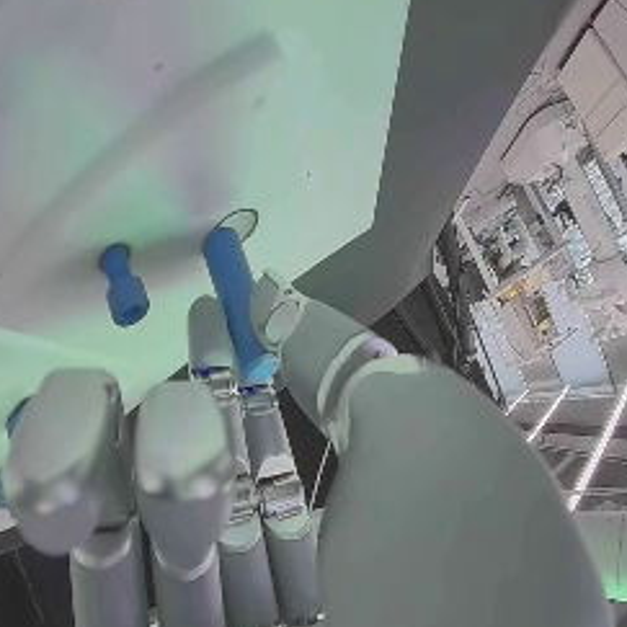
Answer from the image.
which is deeper the point at column 620, row 218 or the point at column 424, row 238
point at column 620, row 218
Find the depth of the point at column 434, row 143. Measure in inches. Leave out the unit.
8.2
please estimate depth for the point at column 589, row 429
Measure in inches. Leave out the unit.
129.8
Let me know whether the point at column 277, row 156 is farther from the camera than 9 in. Reply YES or NO.
NO
In the actual world, the point at column 620, row 218 is how far from the point at column 424, row 238? Measure in inches. Leave out the unit.
115.1
Can you tell how far the point at column 58, row 197 is from the camera? Measure in inches. Leave out the unit.
3.3
